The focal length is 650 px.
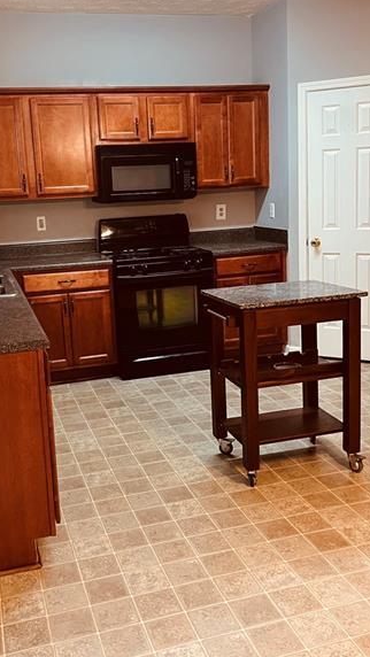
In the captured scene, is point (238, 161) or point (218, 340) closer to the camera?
point (218, 340)

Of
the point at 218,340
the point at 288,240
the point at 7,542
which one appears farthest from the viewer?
the point at 288,240

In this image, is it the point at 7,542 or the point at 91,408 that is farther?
the point at 91,408

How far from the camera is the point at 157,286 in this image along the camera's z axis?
4.62 metres

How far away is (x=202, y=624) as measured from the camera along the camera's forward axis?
7.07 ft

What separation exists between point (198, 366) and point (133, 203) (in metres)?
1.41

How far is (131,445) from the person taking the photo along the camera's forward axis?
3.57 meters

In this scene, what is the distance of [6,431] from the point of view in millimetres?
2347

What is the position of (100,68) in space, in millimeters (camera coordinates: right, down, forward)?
(-646, -1993, 4814)

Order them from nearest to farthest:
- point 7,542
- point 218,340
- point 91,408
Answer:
point 7,542 → point 218,340 → point 91,408

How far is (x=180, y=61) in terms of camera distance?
5028 mm

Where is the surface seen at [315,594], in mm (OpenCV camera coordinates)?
(444, 905, 2278)

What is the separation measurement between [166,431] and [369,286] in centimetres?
195

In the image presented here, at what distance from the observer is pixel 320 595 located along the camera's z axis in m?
2.27

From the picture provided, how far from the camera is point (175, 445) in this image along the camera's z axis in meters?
3.54

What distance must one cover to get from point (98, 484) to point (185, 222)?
2.67 m

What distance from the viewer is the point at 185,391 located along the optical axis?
4.42 meters

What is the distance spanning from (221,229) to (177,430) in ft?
7.32

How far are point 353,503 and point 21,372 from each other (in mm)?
1539

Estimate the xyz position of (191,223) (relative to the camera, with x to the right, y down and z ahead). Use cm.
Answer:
(5, -88, 534)

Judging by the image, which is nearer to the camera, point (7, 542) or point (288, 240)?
point (7, 542)

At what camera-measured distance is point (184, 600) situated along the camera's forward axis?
228 centimetres

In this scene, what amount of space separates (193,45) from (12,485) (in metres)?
3.94
